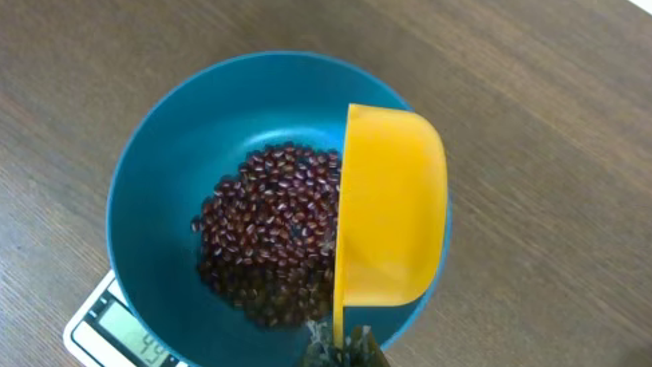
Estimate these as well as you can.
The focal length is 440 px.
<question>In this picture, how far from the camera is the spot at x=311, y=272 (centimeters)? Leave out the unit.</question>
<answer>26.5</answer>
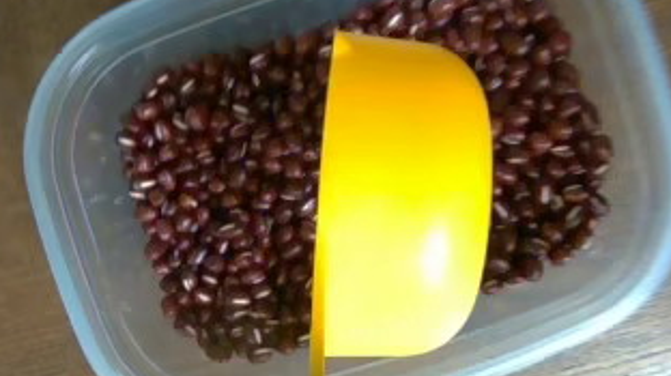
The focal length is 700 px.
<question>In this picture, how far from the camera is the spot at x=241, y=179 (centimeters)? Leave out the unit.</question>
<answer>20.6</answer>
